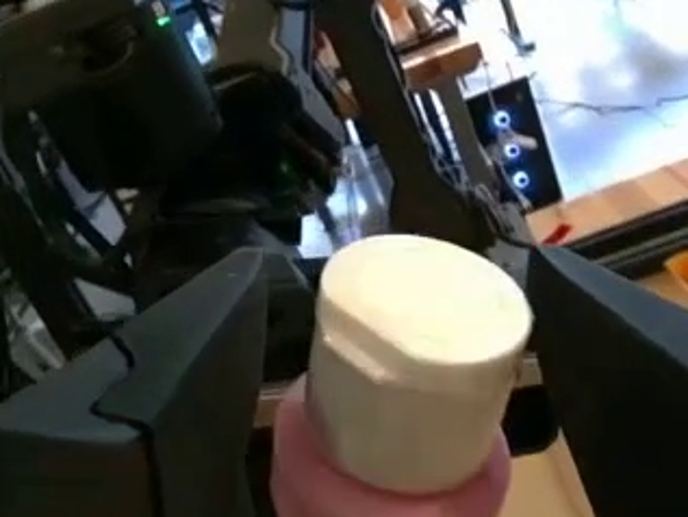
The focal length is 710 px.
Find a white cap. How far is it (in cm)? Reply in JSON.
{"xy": [424, 318], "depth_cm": 8.4}
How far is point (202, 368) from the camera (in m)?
0.07
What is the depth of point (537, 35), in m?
4.43
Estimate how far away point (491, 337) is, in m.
0.08
